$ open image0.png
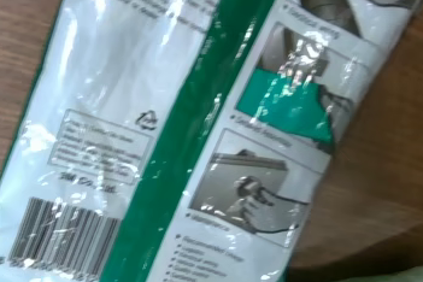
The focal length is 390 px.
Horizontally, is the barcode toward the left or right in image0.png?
left

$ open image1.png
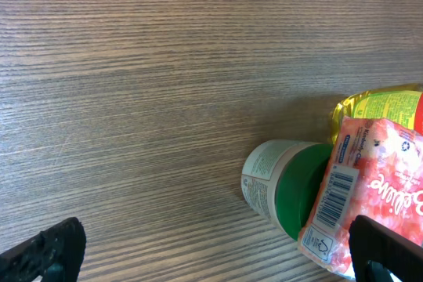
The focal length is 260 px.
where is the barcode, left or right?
right

